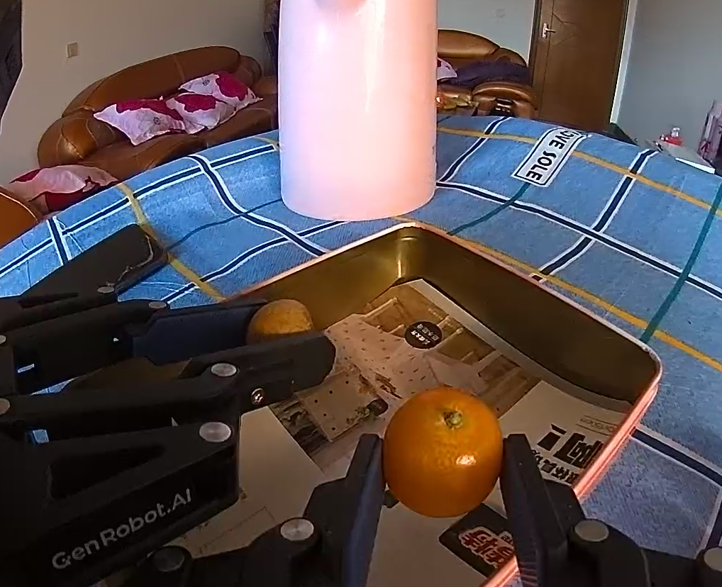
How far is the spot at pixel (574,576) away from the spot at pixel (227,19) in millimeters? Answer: 4202
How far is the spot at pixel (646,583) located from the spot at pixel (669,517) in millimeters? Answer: 116
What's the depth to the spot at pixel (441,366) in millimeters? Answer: 202
